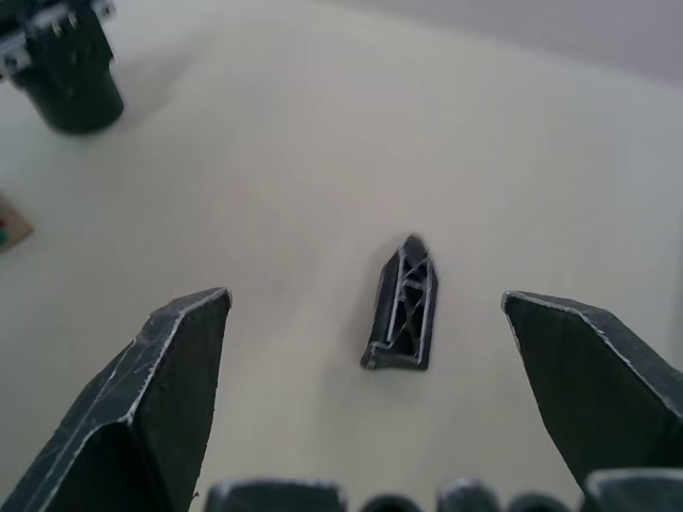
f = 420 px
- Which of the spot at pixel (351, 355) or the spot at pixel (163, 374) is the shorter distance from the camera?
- the spot at pixel (163, 374)
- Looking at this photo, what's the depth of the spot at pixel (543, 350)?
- 3.4 inches
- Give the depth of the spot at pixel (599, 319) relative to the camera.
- 2.9 inches
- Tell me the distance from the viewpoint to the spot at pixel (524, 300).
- 3.7 inches
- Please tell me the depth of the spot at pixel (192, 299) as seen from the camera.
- 3.5 inches
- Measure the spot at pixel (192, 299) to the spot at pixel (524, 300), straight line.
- 2.9 inches
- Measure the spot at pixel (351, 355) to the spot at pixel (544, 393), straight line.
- 4.0 inches
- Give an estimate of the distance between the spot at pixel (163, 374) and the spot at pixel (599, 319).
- 2.9 inches
